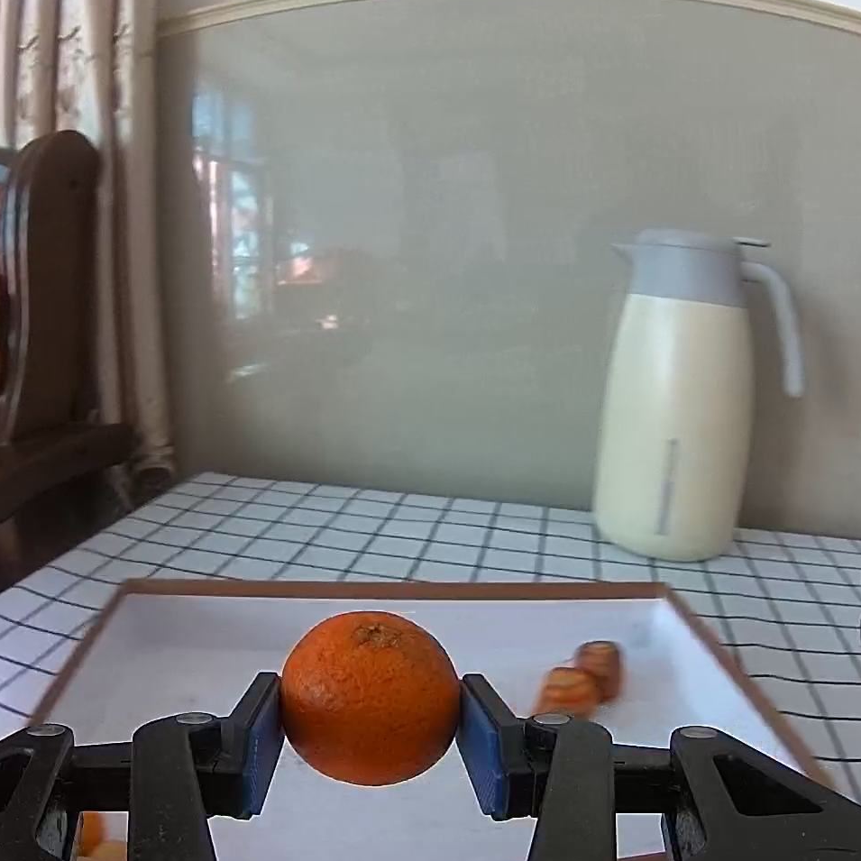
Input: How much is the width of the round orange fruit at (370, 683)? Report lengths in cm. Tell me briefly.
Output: For the round orange fruit at (370, 683), the width is 3.6 cm.
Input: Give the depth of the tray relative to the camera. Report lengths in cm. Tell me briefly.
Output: The z-distance from the camera to the tray is 39.7 cm.
